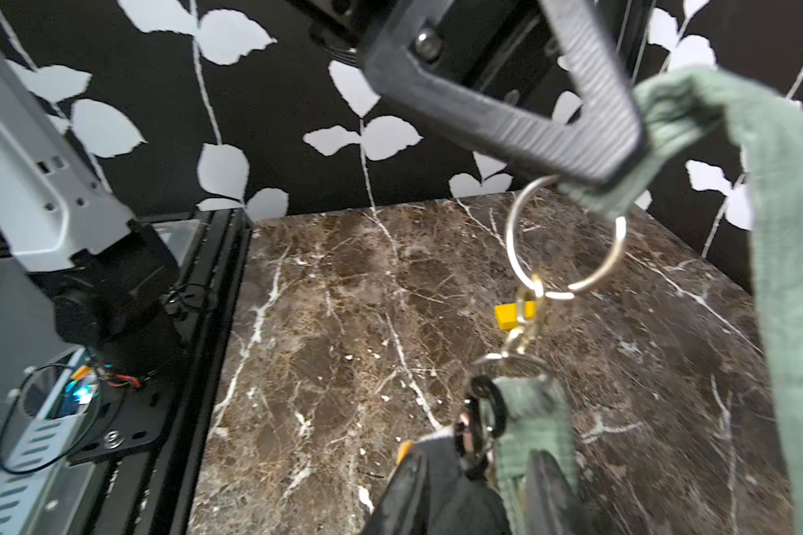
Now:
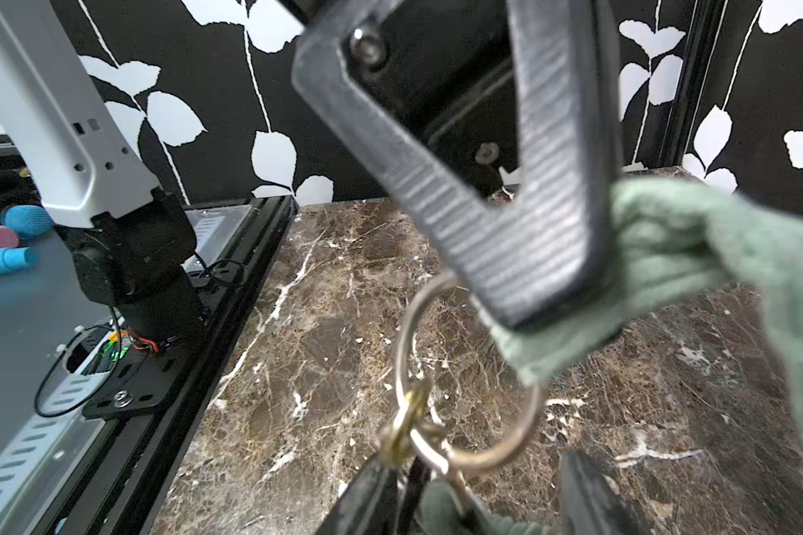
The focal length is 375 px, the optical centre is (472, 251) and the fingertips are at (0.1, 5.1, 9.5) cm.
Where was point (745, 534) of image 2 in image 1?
[674, 479]
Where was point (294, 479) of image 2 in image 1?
[315, 491]
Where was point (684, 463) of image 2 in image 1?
[630, 433]
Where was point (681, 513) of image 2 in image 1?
[631, 471]
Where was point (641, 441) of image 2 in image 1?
[598, 420]
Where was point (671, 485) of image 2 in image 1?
[622, 451]
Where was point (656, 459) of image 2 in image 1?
[610, 433]
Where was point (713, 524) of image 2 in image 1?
[653, 476]
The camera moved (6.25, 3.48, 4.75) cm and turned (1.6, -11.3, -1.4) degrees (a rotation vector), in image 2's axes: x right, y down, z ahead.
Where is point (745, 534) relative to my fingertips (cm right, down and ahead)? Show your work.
Match in image 1: (674, 479)
Lens distortion: small
Without the rotation = (674, 479) rotated by (-1.6, 11.3, 1.4) degrees = (781, 534)
Parallax in x = 781 - 745 = 36 px
Pixels from centre = 781 - 472 = 309 px
Depth = (focal length × move right - pixels from centre × move ahead) / parallax = (375 × 6.25 - 309 × 4.75) / 36 = (2343.75 - 1467.75) / 36 = 876 / 36 = 24.3 cm
Right of the camera ≈ 17.8 cm
Down from the camera ≈ 17.2 cm
Offset = (right, down, depth) - fingertips = (17.8, 17.2, 24.3) - (0.1, 5.1, 9.5) = (17.7, 12.1, 14.8) cm
Between the fingers? no
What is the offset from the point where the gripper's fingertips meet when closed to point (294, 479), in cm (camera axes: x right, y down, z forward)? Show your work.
Match in image 1: (315, 491)
Lens distortion: small
Without the rotation = (315, 491) rotated by (-1.6, 11.3, 1.4) degrees = (389, 488)
Parallax in x = 389 - 294 = 95 px
Pixels from centre = 389 - 472 = -83 px
Depth = (focal length × move right - pixels from centre × move ahead) / parallax = (375 × 6.25 - (-83) × 4.75) / 95 = (2343.75 - (-394.25)) / 95 = 2738 / 95 = 28.8 cm
Right of the camera ≈ -13.7 cm
Down from the camera ≈ 16.4 cm
Offset = (right, down, depth) - fingertips = (-13.7, 16.4, 28.8) - (0.1, 5.1, 9.5) = (-13.8, 11.3, 19.3) cm
Between the fingers? no
